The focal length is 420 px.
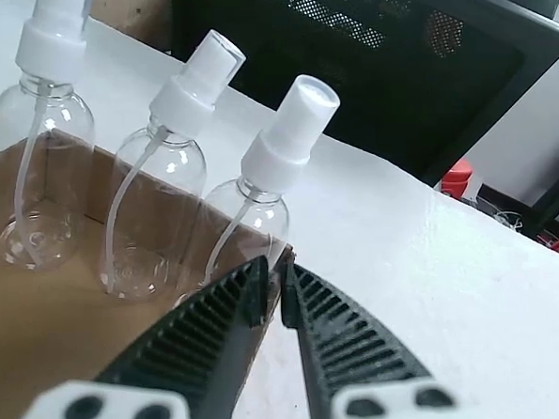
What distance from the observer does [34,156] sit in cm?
20.6

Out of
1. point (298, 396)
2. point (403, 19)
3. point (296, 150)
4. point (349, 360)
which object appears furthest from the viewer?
point (403, 19)

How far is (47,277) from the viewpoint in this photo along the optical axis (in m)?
0.25

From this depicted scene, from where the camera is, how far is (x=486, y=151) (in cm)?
171.5

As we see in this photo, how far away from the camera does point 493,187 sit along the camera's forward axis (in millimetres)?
1775

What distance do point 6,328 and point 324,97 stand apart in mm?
203

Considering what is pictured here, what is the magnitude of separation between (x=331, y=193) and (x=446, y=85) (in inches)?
9.30

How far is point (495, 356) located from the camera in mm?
321

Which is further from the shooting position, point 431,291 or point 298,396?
point 431,291

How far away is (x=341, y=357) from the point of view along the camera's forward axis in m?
0.09

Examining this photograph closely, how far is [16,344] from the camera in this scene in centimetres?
22.4

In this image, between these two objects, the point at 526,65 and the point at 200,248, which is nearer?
the point at 200,248

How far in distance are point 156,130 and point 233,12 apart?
433 mm

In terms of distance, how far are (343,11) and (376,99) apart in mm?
118

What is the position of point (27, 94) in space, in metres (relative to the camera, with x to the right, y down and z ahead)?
(-0.112, -0.051, 0.192)

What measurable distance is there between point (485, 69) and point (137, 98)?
0.38 meters

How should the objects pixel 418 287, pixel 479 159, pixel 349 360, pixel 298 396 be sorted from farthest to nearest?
pixel 479 159
pixel 418 287
pixel 298 396
pixel 349 360

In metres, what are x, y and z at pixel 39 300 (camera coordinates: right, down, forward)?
(-0.134, 0.051, 0.244)

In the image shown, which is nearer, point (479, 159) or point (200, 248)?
point (200, 248)

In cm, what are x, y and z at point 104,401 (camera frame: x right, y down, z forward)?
(-3.1, 3.4, 7.6)

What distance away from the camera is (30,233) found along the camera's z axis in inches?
9.46

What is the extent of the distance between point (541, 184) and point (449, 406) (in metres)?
1.91

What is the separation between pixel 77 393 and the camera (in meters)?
0.08
